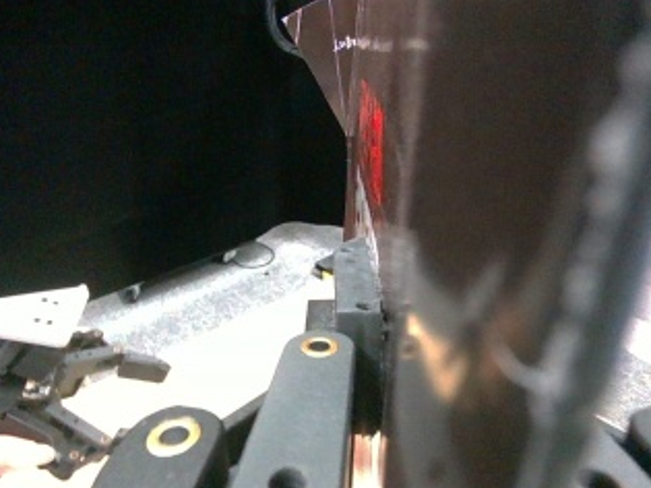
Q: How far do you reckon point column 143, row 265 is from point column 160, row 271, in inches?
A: 3.2 in
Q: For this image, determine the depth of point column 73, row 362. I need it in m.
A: 0.351 m
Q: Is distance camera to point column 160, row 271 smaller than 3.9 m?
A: yes
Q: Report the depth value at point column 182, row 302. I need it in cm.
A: 168.9 cm
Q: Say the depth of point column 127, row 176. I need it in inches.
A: 53.5 in
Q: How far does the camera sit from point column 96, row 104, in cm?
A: 121.8 cm
